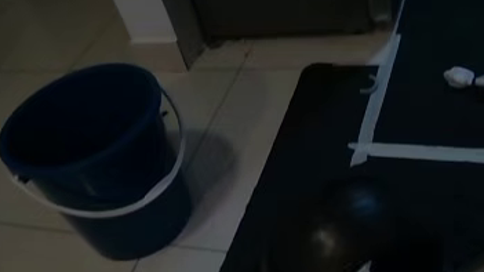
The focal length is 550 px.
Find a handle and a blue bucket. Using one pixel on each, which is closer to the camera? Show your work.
Handle: at (164, 182), depth ≈ 85.3 cm
Blue bucket: at (86, 138), depth ≈ 97.1 cm
Comparison: 85.3 < 97.1
Closer: handle
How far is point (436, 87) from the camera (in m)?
1.048
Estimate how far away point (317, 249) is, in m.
0.078
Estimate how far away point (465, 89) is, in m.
1.025
